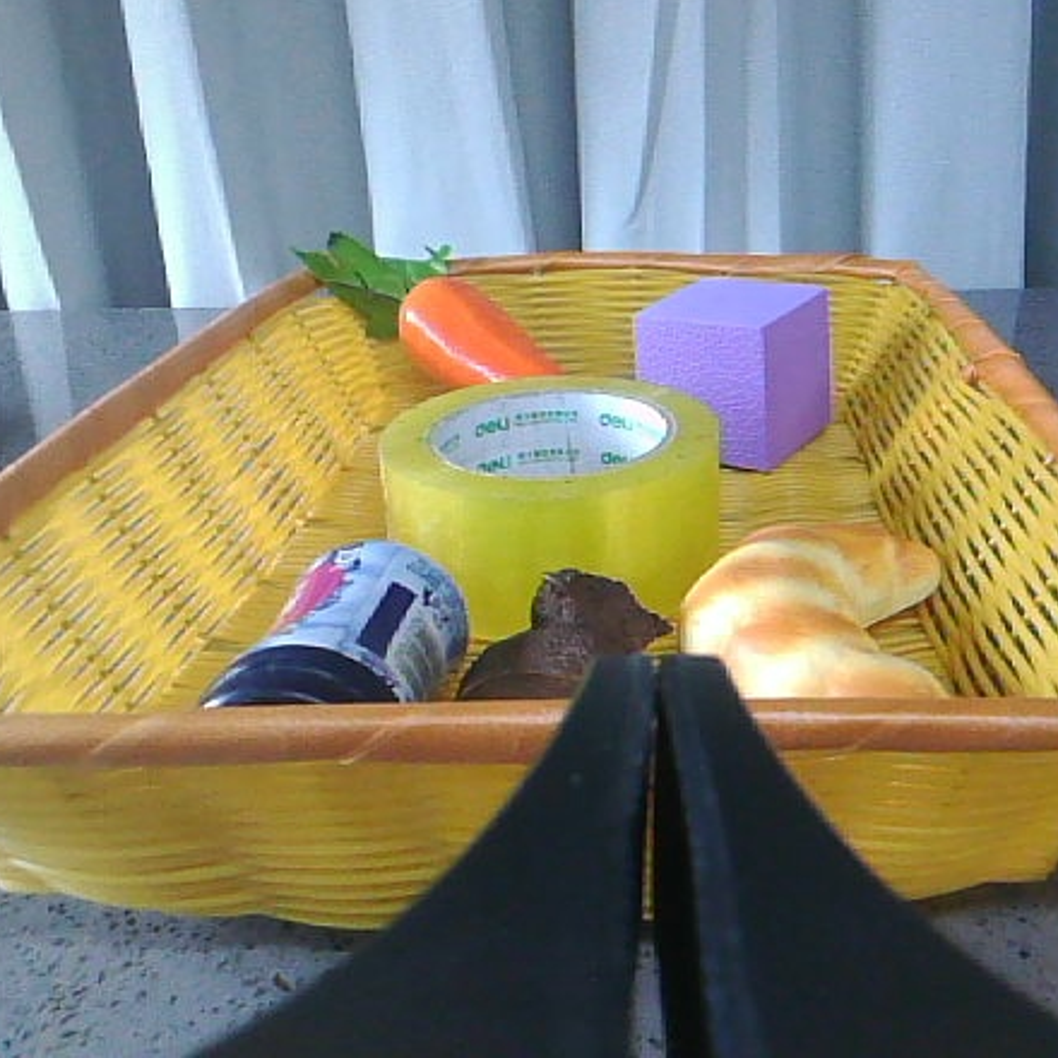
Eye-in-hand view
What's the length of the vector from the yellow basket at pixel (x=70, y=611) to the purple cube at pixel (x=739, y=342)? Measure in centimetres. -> I'd say 24.7 cm.
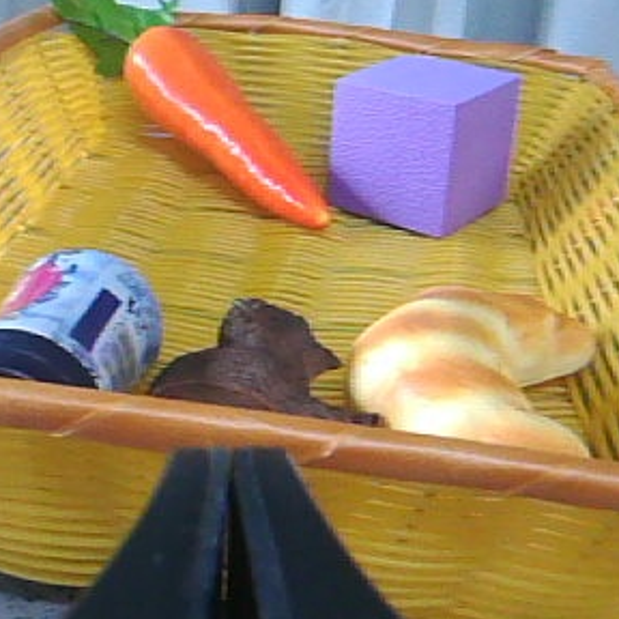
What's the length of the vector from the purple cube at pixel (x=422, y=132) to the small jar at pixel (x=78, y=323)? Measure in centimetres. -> I'd say 21.3 cm.
